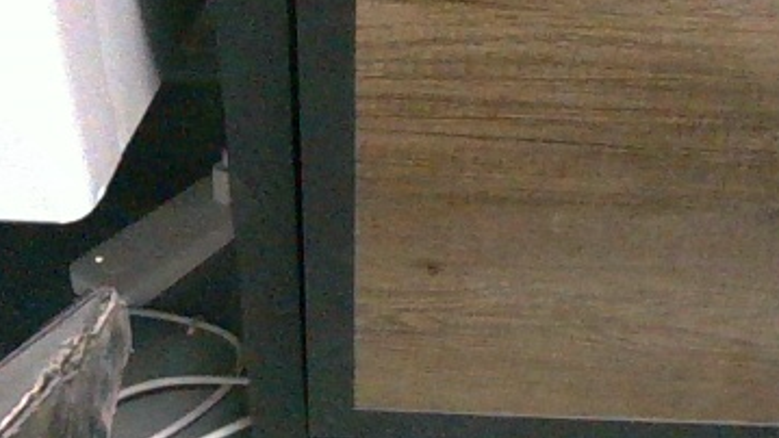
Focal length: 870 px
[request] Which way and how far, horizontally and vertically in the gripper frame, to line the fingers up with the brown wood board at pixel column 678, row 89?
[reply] 13.5cm to the right; 12.5cm down
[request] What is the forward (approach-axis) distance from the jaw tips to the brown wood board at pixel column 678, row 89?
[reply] About 31.3cm
